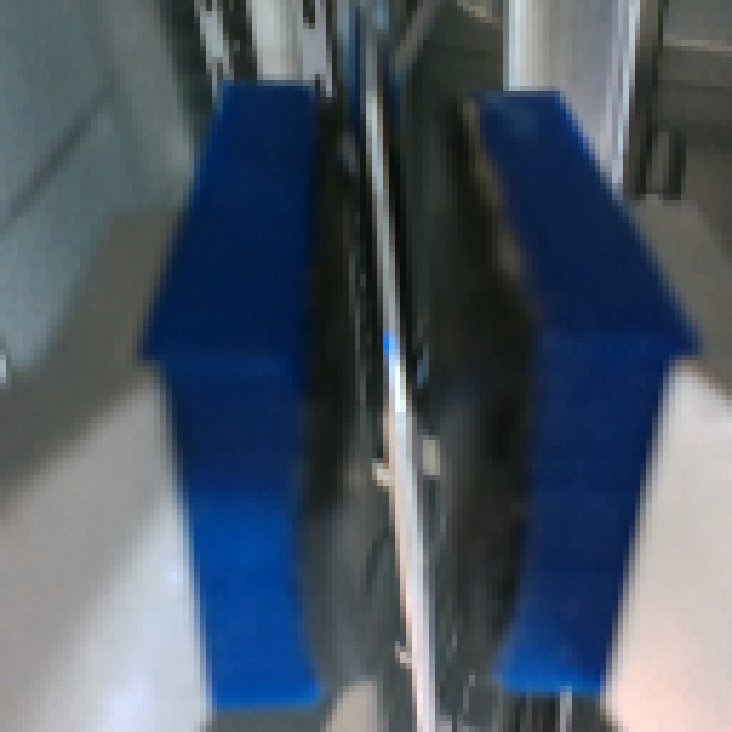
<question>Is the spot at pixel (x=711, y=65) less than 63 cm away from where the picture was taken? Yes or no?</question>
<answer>yes</answer>
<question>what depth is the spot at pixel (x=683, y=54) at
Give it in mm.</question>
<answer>257</answer>
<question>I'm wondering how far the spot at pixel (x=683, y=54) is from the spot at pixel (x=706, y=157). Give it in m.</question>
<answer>0.032</answer>
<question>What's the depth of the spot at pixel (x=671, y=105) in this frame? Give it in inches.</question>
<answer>10.0</answer>
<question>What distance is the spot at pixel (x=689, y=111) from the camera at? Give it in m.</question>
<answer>0.252</answer>
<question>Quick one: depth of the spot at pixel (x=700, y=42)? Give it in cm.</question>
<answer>25.6</answer>
